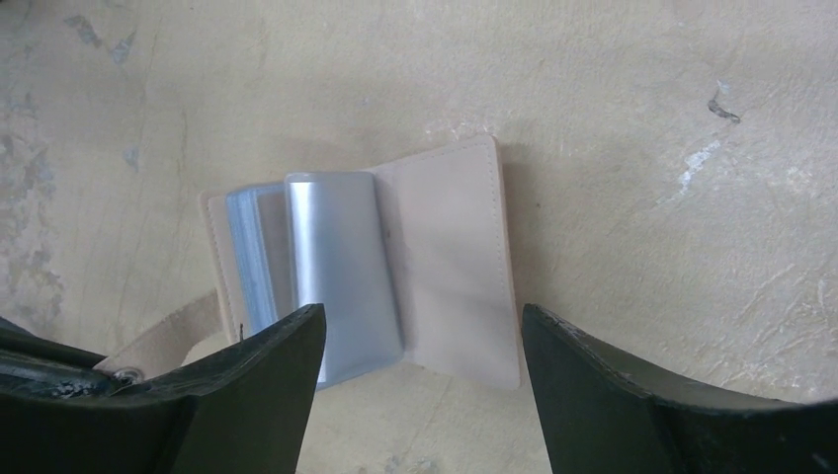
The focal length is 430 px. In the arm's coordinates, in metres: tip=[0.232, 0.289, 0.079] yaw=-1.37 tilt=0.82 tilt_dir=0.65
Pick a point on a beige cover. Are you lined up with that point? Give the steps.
Beige cover: at (451, 257)
Going straight down, the gripper lands at: (468, 292)
Offset right in the image: about -0.008 m
Offset up in the image: about 0.016 m
Image right, in the arm's axes = (cos(yaw), sin(yaw)) = (cos(-1.37), sin(-1.37)) = (0.199, -0.980)
Image up, in the arm's axes = (-sin(yaw), cos(yaw)) = (0.980, 0.199)
Move = offset right * image right + offset up * image up = -0.008 * (0.199, -0.980) + 0.016 * (0.980, 0.199) = (0.014, 0.011) m
New position = tip + move = (0.232, 0.289) + (0.014, 0.011) = (0.246, 0.300) m
Distance to move = sqrt(0.014^2 + 0.011^2) = 0.018 m
Lined up (within 0.02 m)? 0.018 < 0.02, so yes
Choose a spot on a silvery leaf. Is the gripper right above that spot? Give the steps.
Silvery leaf: at (335, 266)
Going straight down, the gripper lands at: (468, 292)
Offset right in the image: about -0.050 m
Offset up in the image: about 0.013 m
Image right, in the arm's axes = (cos(yaw), sin(yaw)) = (cos(-1.37), sin(-1.37)) = (0.199, -0.980)
Image up, in the arm's axes = (-sin(yaw), cos(yaw)) = (0.980, 0.199)
Move = offset right * image right + offset up * image up = -0.050 * (0.199, -0.980) + 0.013 * (0.980, 0.199) = (0.003, 0.052) m
New position = tip + move = (0.232, 0.289) + (0.003, 0.052) = (0.235, 0.341) m
Distance to move = sqrt(0.003^2 + 0.052^2) = 0.052 m
Lined up (within 0.02 m)? 0.052 >= 0.02, so no
